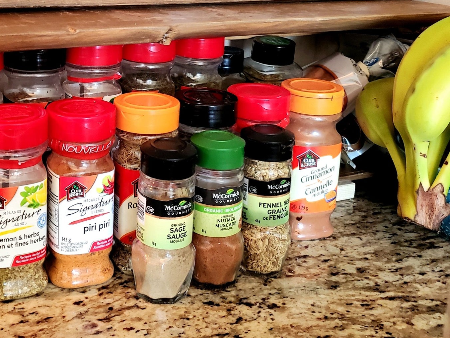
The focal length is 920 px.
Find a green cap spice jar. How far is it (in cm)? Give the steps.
Pixel: (217, 207)
Endpoints: (216, 285), (219, 131)
Size in the image = sqrt((219 - 216)^2 + (285 - 131)^2) = 154 px
True size ≈ 11.0 cm
Depth = focal length * true size / size in the image = 920 * 11.0 / 154 = 65.7 cm
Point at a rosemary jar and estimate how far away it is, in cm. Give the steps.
Pixel: (127, 160)
Endpoints: (115, 265), (149, 93)
Size in the image = sqrt((149 - 115)^2 + (265 - 93)^2) = 175 px
True size ≈ 13.0 cm
Depth = focal length * true size / size in the image = 920 * 13.0 / 175 = 68.3 cm
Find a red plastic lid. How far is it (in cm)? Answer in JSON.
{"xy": [10, 127], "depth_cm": 62.5}
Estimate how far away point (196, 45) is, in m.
0.78
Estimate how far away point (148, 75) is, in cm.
76.9
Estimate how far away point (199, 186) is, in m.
0.66
